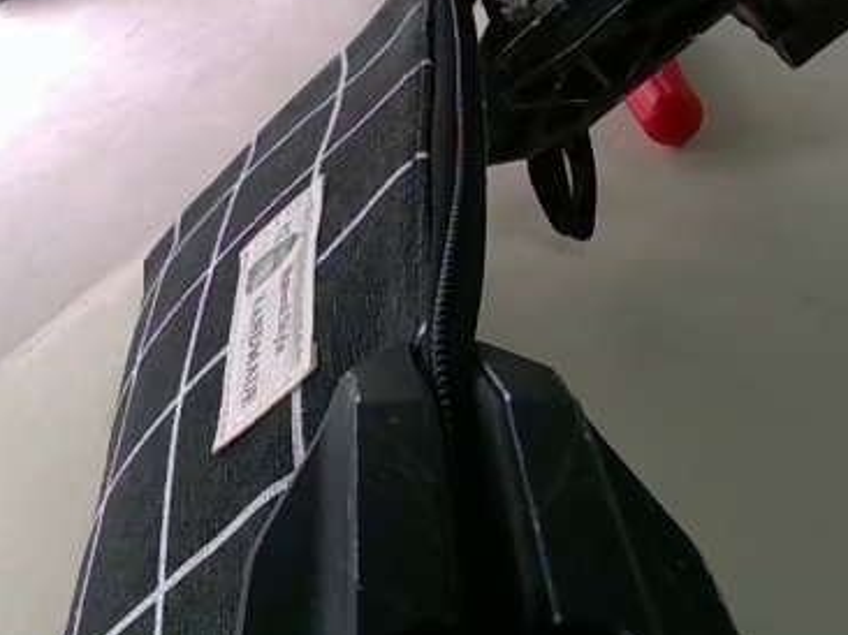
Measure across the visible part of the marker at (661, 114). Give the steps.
Actual size ≈ 1.5 cm
Opposite edges: (643, 131), (692, 89)
Size in the image = √((692 − 643)² + (131 − 89)²) = 65 px
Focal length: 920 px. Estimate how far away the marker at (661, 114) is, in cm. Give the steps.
Distance from the camera = focal length × actual size ÷ size in the image = 920 × 1.5 ÷ 65 = 21.2 cm
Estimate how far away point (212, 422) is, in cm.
15.1
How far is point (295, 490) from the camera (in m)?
0.076
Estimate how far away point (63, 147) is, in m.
0.330
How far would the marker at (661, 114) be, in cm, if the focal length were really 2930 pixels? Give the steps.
Distance from the camera = focal length × actual size ÷ size in the image = 2930 × 1.5 ÷ 65 = 67.6 cm
